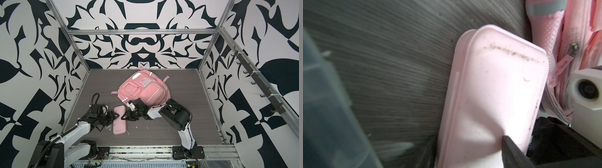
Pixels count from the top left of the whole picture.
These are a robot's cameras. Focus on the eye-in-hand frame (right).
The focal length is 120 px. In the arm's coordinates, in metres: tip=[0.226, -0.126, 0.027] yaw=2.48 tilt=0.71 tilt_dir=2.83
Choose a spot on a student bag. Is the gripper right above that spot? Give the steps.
Student bag: at (590, 15)
Going straight down, the gripper lands at: (465, 145)
Offset right in the picture ≈ 0.162 m
Offset up in the picture ≈ 0.106 m
Picture right, in the arm's axes = (cos(yaw), sin(yaw)) = (cos(2.48), sin(2.48)) = (-0.789, 0.614)
Picture up, in the arm's axes = (-sin(yaw), cos(yaw)) = (-0.614, -0.789)
Move = offset right × picture right + offset up × picture up = 0.162 × (-0.789, 0.614) + 0.106 × (-0.614, -0.789) = (-0.193, 0.016) m
New position = tip + move = (0.226, -0.126) + (-0.193, 0.016) = (0.033, -0.110) m
Distance to move = √((-0.193)² + 0.016²) = 0.194 m
Lined up (within 0.02 m)? 0.194 ≥ 0.02, so no
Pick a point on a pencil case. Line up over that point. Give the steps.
Pencil case: at (494, 95)
Going straight down, the gripper lands at: (465, 145)
Offset right in the picture ≈ 0.017 m
Offset up in the picture ≈ 0.040 m
Picture right, in the arm's axes = (cos(yaw), sin(yaw)) = (cos(2.48), sin(2.48)) = (-0.789, 0.614)
Picture up, in the arm's axes = (-sin(yaw), cos(yaw)) = (-0.614, -0.789)
Move = offset right × picture right + offset up × picture up = 0.017 × (-0.789, 0.614) + 0.040 × (-0.614, -0.789) = (-0.038, -0.021) m
New position = tip + move = (0.226, -0.126) + (-0.038, -0.021) = (0.188, -0.147) m
Distance to move = √((-0.038)² + (-0.021)²) = 0.043 m
Already lined up (within 0.02 m)? 0.043 ≥ 0.02, so no
